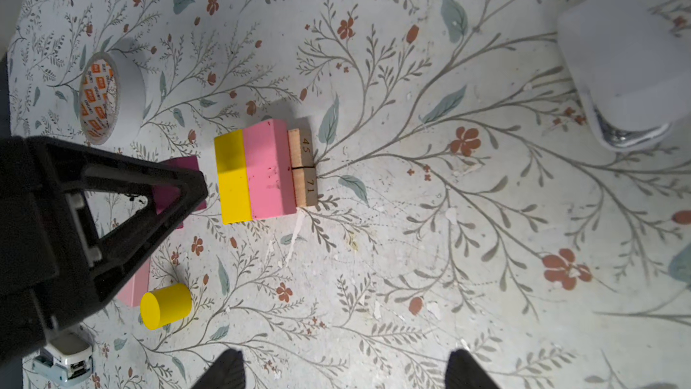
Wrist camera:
the tan block @ x=305, y=174 distance from fingertips	0.140 m
depth to the pink bar @ x=267, y=136	0.215 m
the tape roll @ x=121, y=122 offset left or right of the fingertips	0.221 m to the left
fingertip-to-pink bar @ x=267, y=136 lateral offset	0.050 m to the left
gripper approach offset of the tape roll @ x=121, y=122	0.256 m
Hand cam up/down from the gripper axis for the pink bar @ x=267, y=136	Up
